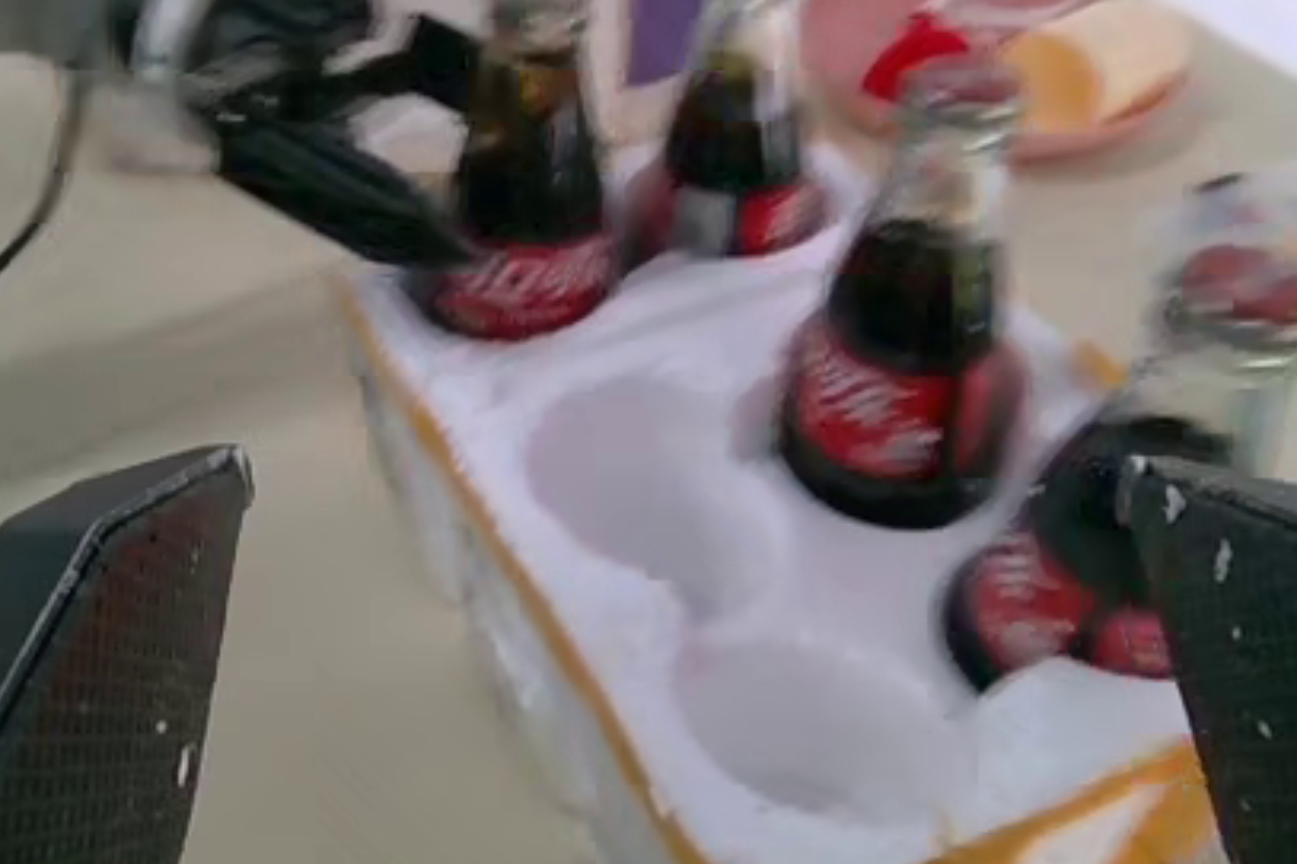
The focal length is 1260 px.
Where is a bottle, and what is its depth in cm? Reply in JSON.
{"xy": [906, 387], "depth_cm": 31.2}
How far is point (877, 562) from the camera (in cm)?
32.2
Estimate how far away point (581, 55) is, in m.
0.336
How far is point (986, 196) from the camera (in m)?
0.290
